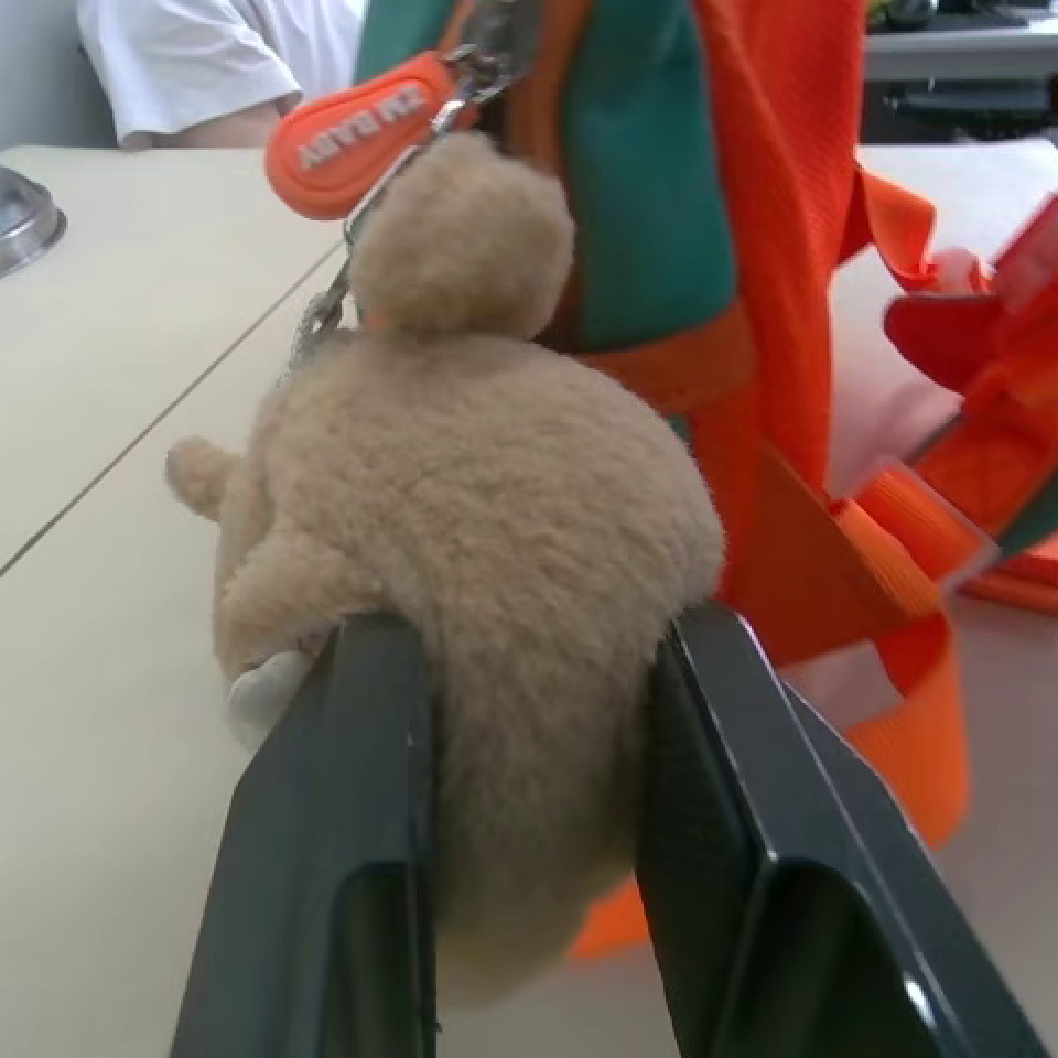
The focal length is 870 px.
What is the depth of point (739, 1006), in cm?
6.3
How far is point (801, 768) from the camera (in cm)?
6.2
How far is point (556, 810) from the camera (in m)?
0.075
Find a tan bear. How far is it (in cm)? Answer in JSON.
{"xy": [463, 530], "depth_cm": 8.0}
